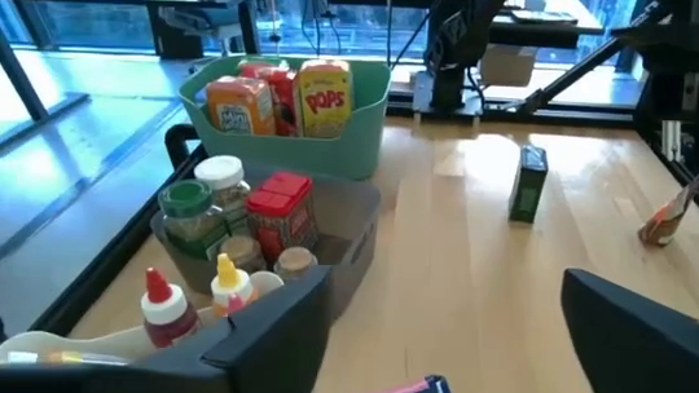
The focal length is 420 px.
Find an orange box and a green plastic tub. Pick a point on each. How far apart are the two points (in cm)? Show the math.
Orange box: pixel (241, 111), depth ≈ 55.2 cm
Green plastic tub: pixel (342, 157), depth ≈ 56.1 cm
Gap in the image plane ≈ 14.5 cm
Depth gap = 56.1 - 55.2 = 0.9 cm
Straight-line distance = sqrt(gap in the image plane^2 + depth gap^2) = sqrt(14.5^2 + 0.9^2) = 14.5 cm
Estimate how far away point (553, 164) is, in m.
0.660
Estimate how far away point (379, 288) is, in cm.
44.6
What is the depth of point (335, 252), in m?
0.487
